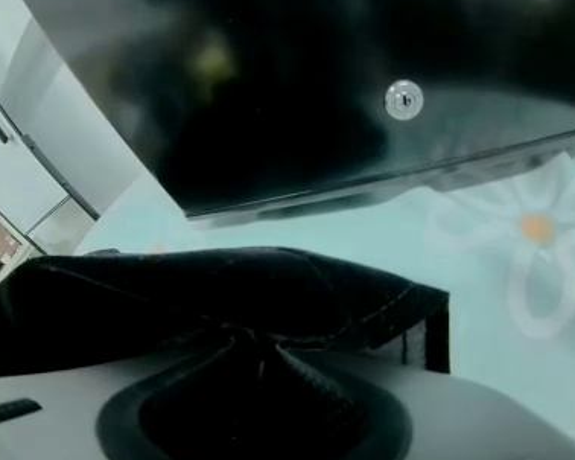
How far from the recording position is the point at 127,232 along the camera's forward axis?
0.352 meters

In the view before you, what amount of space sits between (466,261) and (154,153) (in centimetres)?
23.4

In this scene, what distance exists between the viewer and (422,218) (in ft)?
0.486

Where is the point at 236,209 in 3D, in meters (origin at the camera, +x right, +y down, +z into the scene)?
(-0.045, -0.018, 0.197)

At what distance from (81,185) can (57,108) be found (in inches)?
20.35

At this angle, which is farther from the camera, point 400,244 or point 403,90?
point 400,244

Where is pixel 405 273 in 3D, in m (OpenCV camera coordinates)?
(0.071, 0.026, 0.132)

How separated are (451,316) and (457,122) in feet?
0.354

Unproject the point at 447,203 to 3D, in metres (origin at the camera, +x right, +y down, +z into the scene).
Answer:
(0.111, -0.018, 0.144)

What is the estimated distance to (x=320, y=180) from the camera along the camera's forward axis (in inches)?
6.28

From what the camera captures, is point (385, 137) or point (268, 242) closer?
point (385, 137)

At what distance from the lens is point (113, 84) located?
0.120m

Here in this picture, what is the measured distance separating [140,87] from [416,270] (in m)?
0.215

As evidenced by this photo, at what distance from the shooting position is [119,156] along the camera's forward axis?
89.4 centimetres

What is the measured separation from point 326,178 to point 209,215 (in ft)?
0.388

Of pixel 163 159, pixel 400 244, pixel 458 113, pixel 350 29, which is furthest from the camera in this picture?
pixel 163 159

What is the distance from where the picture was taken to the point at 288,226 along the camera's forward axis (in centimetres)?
19.9

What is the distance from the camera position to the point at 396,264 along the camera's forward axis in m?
0.138

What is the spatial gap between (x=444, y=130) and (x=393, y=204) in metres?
0.063

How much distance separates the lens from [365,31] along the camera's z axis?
89 mm

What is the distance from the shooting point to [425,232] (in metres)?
0.142

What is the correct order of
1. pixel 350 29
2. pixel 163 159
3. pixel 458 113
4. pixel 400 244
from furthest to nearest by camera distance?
pixel 163 159, pixel 400 244, pixel 458 113, pixel 350 29

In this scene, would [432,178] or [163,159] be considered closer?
[432,178]
